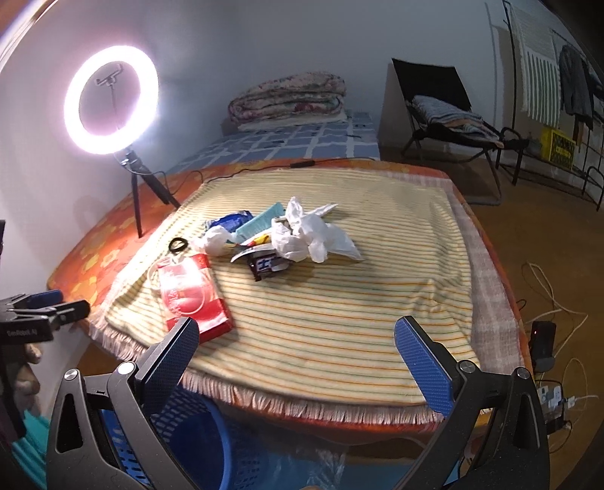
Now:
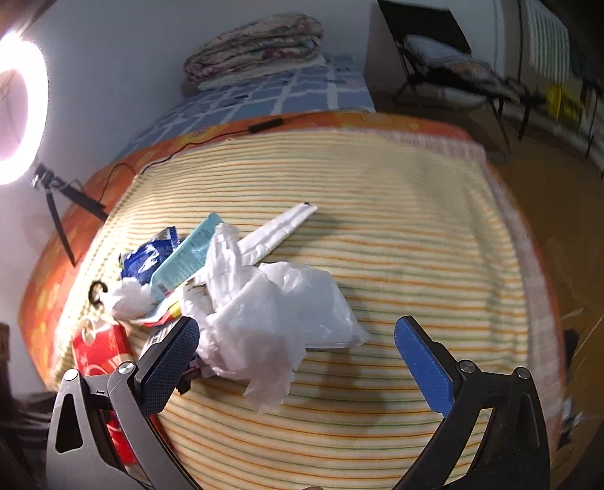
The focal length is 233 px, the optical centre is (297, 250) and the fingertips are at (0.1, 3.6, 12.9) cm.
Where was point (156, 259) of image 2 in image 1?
[239, 222]
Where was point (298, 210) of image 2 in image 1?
[327, 205]
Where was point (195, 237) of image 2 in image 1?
[266, 213]
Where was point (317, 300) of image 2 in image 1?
[336, 236]
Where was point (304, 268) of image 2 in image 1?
[331, 223]
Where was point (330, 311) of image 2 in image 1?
[343, 241]
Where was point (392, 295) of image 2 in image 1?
[376, 245]
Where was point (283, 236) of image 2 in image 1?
[319, 215]
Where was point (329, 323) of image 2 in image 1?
[342, 246]
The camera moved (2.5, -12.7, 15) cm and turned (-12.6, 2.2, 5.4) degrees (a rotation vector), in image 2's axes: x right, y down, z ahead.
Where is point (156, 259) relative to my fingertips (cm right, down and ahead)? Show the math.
Same point in image 1: (239, 222)
Lens distortion: large, but it has little effect on this depth
Corrected for the turn = (239, 222) rotated by (12.6, -2.2, -5.4) degrees = (221, 174)
Disparity in y = 174 - 259 = -85 px
Pixels from centre = 174 - 250 = -76 px
Depth = (focal length * move down - pixels from centre * move ahead) / disparity = (233 * (-12.7) - (-76) * 15) / (-85) = (-2959.1 - (-1140)) / (-85) = -1819.1 / (-85) = 21.4 cm
Right of the camera ≈ -14.8 cm
Down from the camera ≈ 0.9 cm
Offset = (right, down, depth) - fingertips = (-14.8, 0.9, 21.4) - (0.1, 3.6, 12.9) = (-14.9, -2.7, 8.5) cm
Is that point where the fingertips would close? no
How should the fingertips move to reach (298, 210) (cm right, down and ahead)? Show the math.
Same point in image 1: (327, 205)
Lens distortion: small
Corrected for the turn = (327, 205) rotated by (12.6, -2.2, -5.4) degrees = (313, 146)
Disparity in y = 146 - 210 = -64 px
Pixels from centre = 146 - 250 = -104 px
Depth = (focal length * move down - pixels from centre * move ahead) / disparity = (233 * (-12.7) - (-104) * 15) / (-64) = (-2959.1 - (-1560)) / (-64) = -1399.1 / (-64) = 21.9 cm
Right of the camera = (x - centre x) * depth / focal length = (298 - 297) * 21.9 / 233 = 0.1 cm
Down from the camera = (y - centre y) * depth / focal length = (210 - 250) * 21.9 / 233 = -3.8 cm
Offset = (right, down, depth) - fingertips = (0.1, -3.8, 21.9) - (0.1, 3.6, 12.9) = (0.0, -7.4, 9.0) cm
Is that point where the fingertips would close? no
